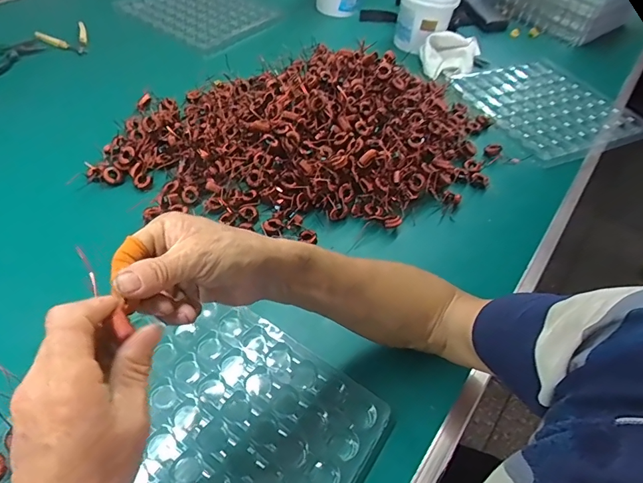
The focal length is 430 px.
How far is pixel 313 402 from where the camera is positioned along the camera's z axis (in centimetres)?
42.4

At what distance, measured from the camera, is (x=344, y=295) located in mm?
382

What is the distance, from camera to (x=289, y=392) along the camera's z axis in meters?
0.428

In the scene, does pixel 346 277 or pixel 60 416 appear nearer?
pixel 60 416

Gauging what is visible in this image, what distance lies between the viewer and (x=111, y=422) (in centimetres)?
21.3

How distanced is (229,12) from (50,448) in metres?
1.031

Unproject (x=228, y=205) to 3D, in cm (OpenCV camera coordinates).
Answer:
(-12.7, -4.9, 58.2)

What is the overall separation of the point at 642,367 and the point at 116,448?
287 millimetres

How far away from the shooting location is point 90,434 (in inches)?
8.01

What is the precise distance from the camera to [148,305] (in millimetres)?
281

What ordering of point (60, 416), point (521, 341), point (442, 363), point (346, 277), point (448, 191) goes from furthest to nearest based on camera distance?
1. point (448, 191)
2. point (442, 363)
3. point (346, 277)
4. point (521, 341)
5. point (60, 416)

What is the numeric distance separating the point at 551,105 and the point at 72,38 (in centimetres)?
95.8

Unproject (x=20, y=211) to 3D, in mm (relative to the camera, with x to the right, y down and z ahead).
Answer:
(-395, -39, 548)

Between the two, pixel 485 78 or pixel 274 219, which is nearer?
pixel 274 219

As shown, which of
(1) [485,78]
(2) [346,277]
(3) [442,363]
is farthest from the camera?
(1) [485,78]

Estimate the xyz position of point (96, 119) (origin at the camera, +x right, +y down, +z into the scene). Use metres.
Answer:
(-0.363, -0.196, 0.685)

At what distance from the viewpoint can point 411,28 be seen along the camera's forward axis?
0.935 m

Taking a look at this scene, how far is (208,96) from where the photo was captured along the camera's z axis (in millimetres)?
741

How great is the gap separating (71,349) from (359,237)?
43.3 centimetres

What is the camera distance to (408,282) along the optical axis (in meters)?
0.421

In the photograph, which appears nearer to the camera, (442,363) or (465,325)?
(465,325)

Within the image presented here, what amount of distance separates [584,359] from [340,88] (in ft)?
1.726
